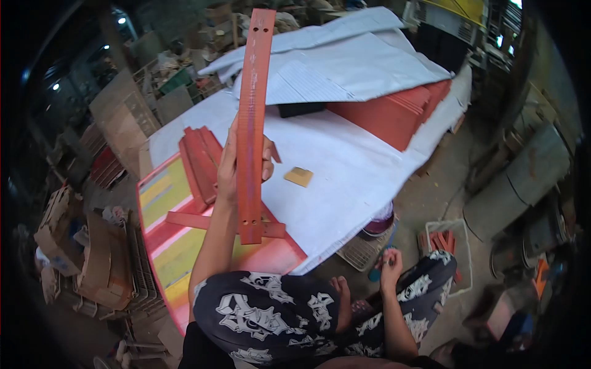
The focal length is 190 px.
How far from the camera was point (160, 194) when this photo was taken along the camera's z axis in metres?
0.519

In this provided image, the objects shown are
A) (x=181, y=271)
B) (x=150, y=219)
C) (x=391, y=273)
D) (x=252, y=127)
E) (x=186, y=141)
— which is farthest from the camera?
(x=186, y=141)

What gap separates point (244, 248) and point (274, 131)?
410 mm

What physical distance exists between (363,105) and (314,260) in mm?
462

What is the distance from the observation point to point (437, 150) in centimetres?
135.1

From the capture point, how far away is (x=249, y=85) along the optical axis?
0.738 ft

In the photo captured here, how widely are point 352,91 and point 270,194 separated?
13.79 inches

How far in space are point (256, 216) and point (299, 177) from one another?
0.837ft

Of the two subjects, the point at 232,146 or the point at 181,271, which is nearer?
the point at 232,146

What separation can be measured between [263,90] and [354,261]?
0.882 metres

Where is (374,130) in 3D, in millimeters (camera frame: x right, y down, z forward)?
(244, -163, 562)

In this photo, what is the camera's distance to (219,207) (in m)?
0.282

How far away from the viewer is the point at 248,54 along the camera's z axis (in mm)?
210

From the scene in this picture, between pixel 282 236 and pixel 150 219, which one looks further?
pixel 150 219

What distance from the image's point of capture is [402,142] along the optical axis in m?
0.509

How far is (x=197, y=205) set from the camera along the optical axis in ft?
1.560

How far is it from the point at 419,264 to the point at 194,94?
2321 millimetres

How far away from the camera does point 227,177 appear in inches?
10.13

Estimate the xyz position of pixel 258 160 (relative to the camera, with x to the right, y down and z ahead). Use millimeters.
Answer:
(-57, -29, 259)

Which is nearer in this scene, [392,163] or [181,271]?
[181,271]

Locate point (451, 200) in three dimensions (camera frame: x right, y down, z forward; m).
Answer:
(1.180, 0.151, 1.114)

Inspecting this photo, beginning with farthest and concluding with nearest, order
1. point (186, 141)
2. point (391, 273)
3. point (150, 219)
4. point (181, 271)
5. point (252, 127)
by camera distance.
point (186, 141) → point (150, 219) → point (391, 273) → point (181, 271) → point (252, 127)

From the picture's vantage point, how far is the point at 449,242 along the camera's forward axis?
0.860 m
